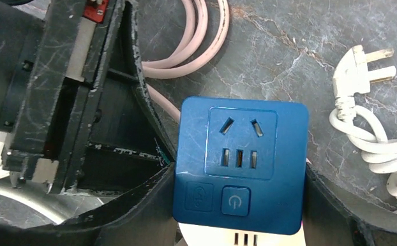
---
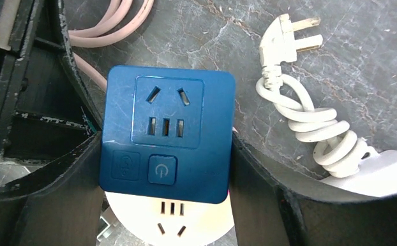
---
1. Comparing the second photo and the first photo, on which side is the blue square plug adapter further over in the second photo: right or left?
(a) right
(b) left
(b) left
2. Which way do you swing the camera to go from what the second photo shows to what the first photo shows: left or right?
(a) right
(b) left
(b) left
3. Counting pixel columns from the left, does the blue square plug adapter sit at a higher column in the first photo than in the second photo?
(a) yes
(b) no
(a) yes
